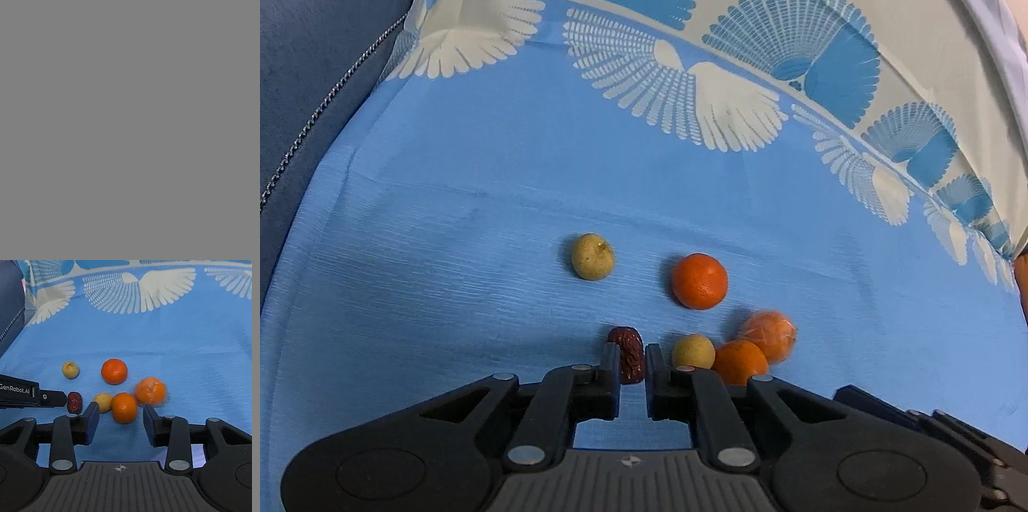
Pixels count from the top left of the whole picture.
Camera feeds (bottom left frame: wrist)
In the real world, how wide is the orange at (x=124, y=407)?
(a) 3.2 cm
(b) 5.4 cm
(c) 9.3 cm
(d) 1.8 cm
a
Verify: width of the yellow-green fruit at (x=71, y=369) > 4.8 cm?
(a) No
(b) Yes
a
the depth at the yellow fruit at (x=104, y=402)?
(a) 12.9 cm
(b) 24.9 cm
b
